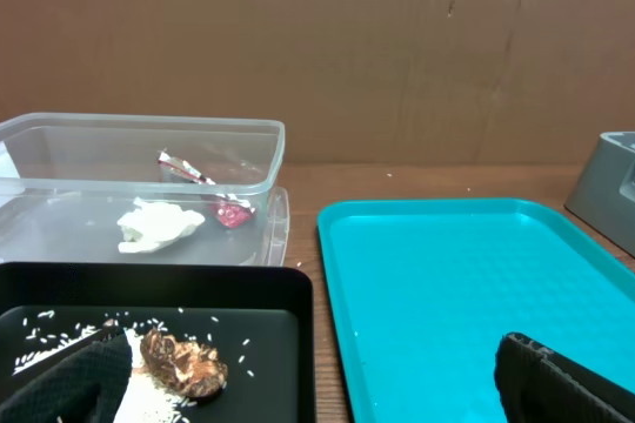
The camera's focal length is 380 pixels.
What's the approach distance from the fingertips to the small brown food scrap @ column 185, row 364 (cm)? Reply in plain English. Along the tool axis, the small brown food scrap @ column 185, row 364 sits beyond the tool tip by 11.0 cm.
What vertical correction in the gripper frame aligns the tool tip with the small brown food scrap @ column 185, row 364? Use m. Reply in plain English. The up/down offset of the small brown food scrap @ column 185, row 364 from the tool axis, in the end effector's frame, is 0.128 m down.
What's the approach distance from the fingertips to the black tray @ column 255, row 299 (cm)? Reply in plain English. Along the tool axis, the black tray @ column 255, row 299 sits beyond the tool tip by 18.9 cm.
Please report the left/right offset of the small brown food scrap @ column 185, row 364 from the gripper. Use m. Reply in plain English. In the left-right direction, the small brown food scrap @ column 185, row 364 is displaced from the claw by 0.085 m to the left.
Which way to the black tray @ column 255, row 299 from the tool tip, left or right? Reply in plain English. Relative to the gripper, the black tray @ column 255, row 299 is on the left.
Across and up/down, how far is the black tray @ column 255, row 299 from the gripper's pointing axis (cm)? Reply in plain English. The alignment correction needed for the black tray @ column 255, row 299 in the gripper's own frame is 5.0 cm to the left and 13.7 cm down.
